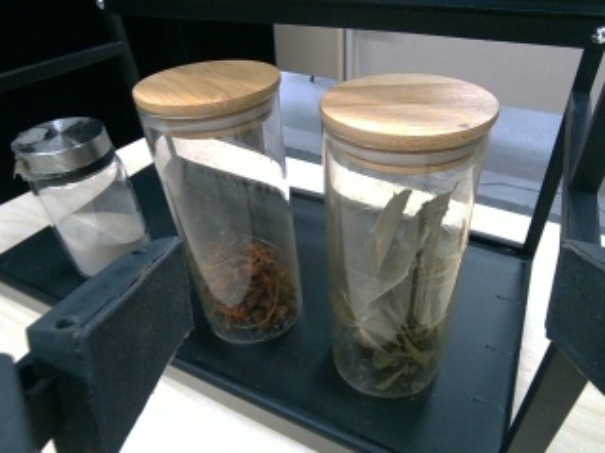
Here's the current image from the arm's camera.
**Question:** Taking x as the pixel column, increasing rightward, which object would argmax over x return: the round bamboo lid @ (210, 89) or the leaf jar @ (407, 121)?
**Answer:** the leaf jar

**Question:** Scanning the photo from its right edge to its left, does the centre come after or before the round bamboo lid @ (210, 89)?
**Answer:** before

**Question:** If a person looks straight into the lens, is the leaf jar on their right side relative to the metal lid @ (65, 144)?
**Answer:** no

**Question:** For a person standing where the camera is and facing the same way, which hand, left or right, is farther from the metal lid @ (65, 144)?
**Answer:** right

**Question:** Of the statements the metal lid @ (65, 144) is nearer or the leaf jar is nearer, regarding closeness to the lens, which one holds?
**Answer:** the leaf jar is nearer

